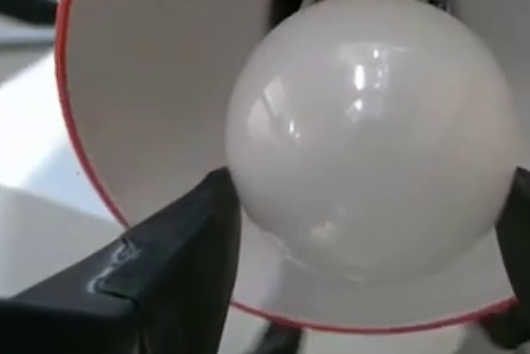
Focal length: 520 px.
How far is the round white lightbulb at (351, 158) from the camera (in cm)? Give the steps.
Actual span ≈ 5.3 cm
Endpoints: (273, 238), (474, 36)
Span in pixels = √((474 - 273)² + (238 - 36)²) = 285 px
Depth = focal length × actual span / span in pixels = 520 × 5.3 / 285 = 9.7 cm
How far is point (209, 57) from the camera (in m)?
0.139
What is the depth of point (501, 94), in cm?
9.7
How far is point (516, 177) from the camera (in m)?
0.099
